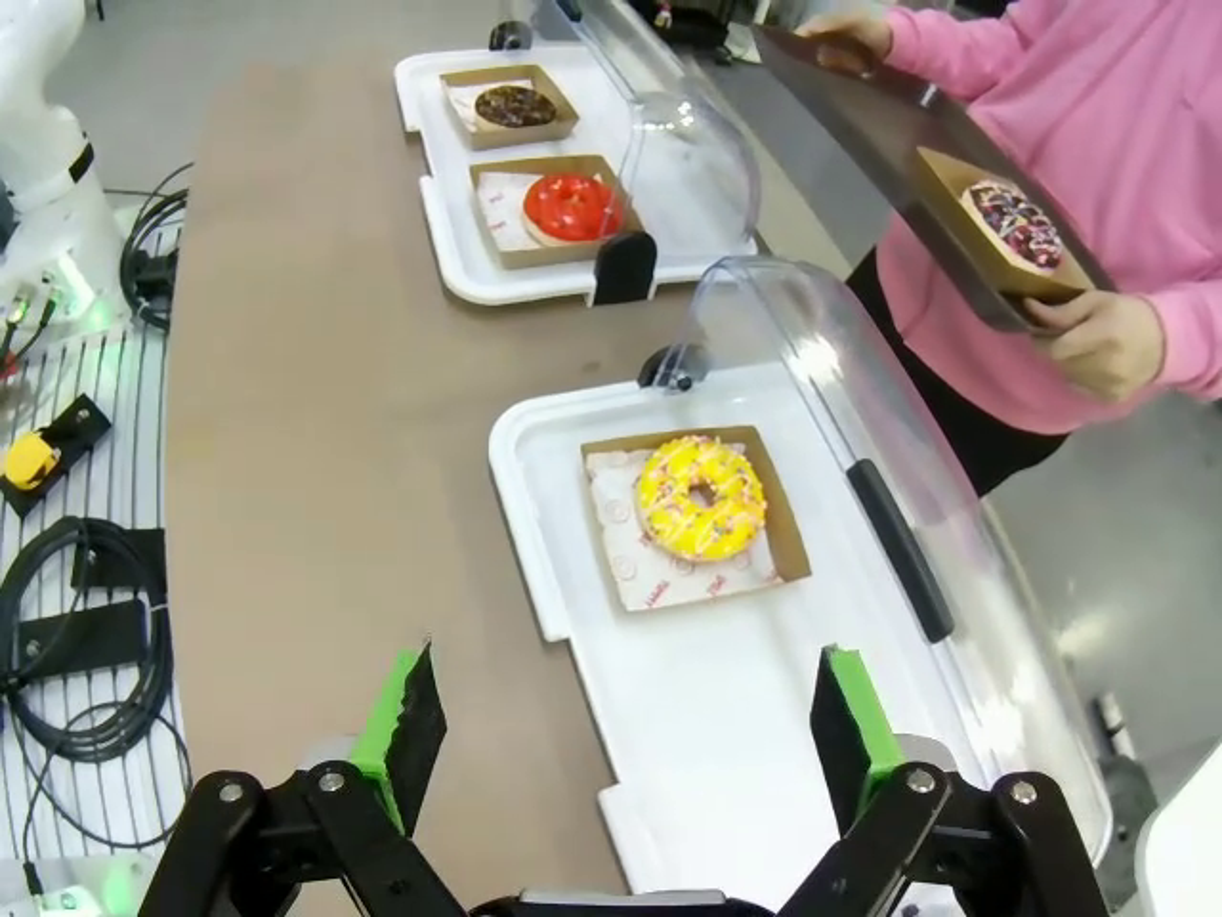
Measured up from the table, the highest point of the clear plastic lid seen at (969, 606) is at 19 cm.
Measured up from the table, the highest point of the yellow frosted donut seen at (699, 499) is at 4 cm.
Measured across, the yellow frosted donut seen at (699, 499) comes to 9 cm.
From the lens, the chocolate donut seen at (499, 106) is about 69 cm away.
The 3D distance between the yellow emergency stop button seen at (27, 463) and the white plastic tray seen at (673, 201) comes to 70 cm.
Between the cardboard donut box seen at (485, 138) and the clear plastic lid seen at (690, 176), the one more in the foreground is the clear plastic lid.
